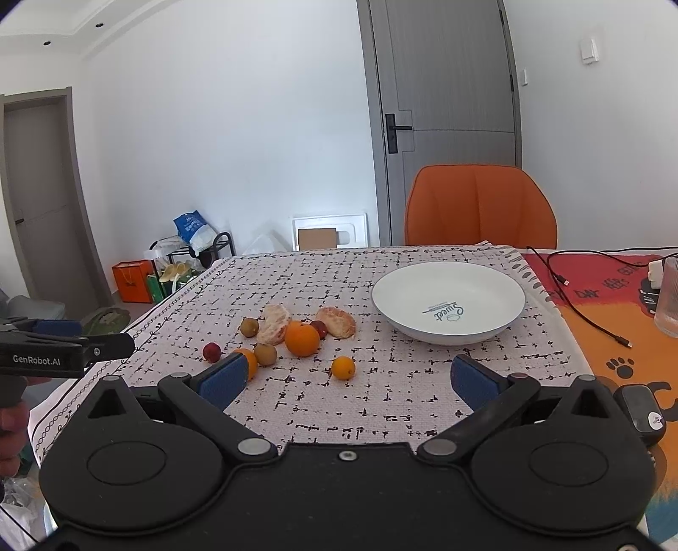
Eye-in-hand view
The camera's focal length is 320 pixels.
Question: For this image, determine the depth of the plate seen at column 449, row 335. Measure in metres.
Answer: Estimated at 0.312 m.

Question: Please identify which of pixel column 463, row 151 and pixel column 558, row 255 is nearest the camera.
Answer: Closer: pixel column 558, row 255

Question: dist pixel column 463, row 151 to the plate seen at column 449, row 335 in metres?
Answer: Looks like 1.637 m.

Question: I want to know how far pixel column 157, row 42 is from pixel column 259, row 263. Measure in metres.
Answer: 2.278 m

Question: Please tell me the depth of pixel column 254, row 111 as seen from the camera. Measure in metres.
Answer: Around 1.715 m.

